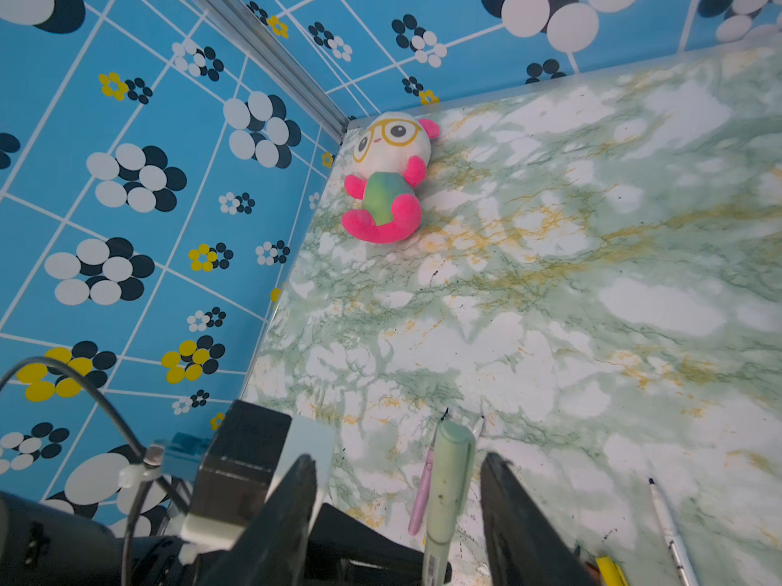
Input: If the white pen seen at <670, 533> is handed over to where the pink pen seen at <416, 505> sits, which way does it travel in the image, left or right?
Output: Left
Input: With 12 o'clock as straight ahead, which is closer to the direction of the white pen seen at <670, 533> for a viewer in front of the camera looking back at it: 3 o'clock or 9 o'clock?
Output: 9 o'clock
